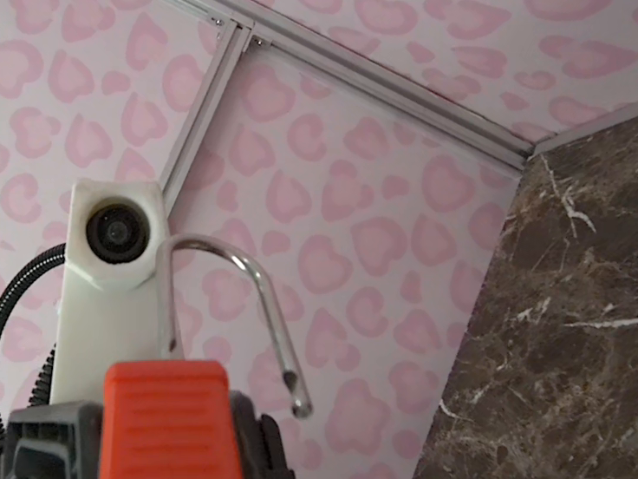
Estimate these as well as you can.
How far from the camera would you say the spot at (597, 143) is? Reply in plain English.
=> In camera coordinates, the spot at (597, 143) has a depth of 692 mm.
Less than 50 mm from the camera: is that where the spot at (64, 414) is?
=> no
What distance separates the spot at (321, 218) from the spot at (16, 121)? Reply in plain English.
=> The distance of the spot at (321, 218) from the spot at (16, 121) is about 412 mm.
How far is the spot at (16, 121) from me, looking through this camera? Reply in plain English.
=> The spot at (16, 121) is at a depth of 675 mm.
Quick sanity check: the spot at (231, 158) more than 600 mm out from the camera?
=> yes
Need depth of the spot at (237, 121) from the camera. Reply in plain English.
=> The distance from the camera to the spot at (237, 121) is 762 mm.
